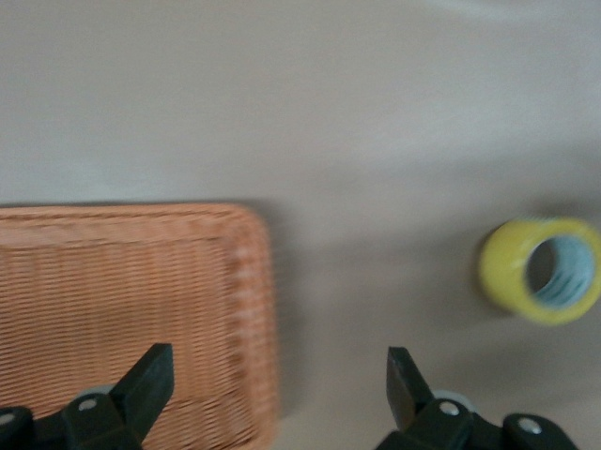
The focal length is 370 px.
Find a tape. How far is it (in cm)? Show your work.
Location: (573, 288)
Endpoints: (539, 219), (539, 322)
Size in the image = 322 - 219 = 103 px
Real size ≈ 10.0 cm
Distance = focal length · real size / size in the image = 370 · 10.0 / 103 = 35.9 cm
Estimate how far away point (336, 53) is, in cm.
36.3
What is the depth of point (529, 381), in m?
0.42
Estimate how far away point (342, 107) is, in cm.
36.9
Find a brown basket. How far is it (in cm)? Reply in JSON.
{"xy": [103, 281], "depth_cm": 36.1}
